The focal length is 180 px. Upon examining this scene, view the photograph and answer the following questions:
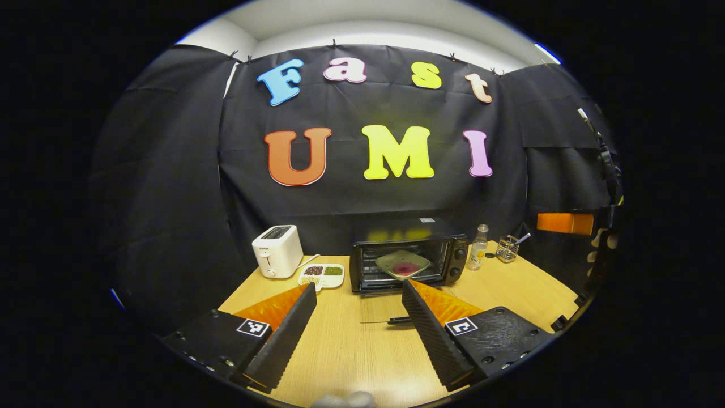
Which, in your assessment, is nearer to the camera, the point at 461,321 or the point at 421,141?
the point at 461,321

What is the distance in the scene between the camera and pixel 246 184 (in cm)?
69.5

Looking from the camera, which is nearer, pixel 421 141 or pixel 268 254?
pixel 268 254

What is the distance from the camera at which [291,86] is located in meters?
0.669

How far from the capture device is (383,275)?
1.670ft

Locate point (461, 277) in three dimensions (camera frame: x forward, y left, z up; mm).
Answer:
(507, -344, -273)

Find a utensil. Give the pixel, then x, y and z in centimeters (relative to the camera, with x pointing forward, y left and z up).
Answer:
[508, 249], at (52.6, -59.1, -18.8)

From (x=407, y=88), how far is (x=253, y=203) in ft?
3.270

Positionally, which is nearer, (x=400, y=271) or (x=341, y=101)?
(x=400, y=271)

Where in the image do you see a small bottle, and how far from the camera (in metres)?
(479, 247), 0.514 metres

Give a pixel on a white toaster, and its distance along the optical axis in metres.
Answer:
(277, 250), 0.508 metres

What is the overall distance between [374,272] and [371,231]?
0.147 meters

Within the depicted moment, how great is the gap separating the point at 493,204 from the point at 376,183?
0.681 m

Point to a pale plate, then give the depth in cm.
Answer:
(403,264), 52.8 cm

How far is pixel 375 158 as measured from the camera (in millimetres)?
781

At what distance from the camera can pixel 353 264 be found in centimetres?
45.6

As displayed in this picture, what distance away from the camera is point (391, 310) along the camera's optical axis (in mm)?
409

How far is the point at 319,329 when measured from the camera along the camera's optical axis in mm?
336

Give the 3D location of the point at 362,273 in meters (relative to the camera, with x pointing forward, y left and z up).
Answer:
(0.476, -0.004, -0.211)

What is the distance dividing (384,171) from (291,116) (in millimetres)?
533

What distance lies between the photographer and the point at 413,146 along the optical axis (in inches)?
30.86

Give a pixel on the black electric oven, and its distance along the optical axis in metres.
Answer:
[453,262], 0.450 metres
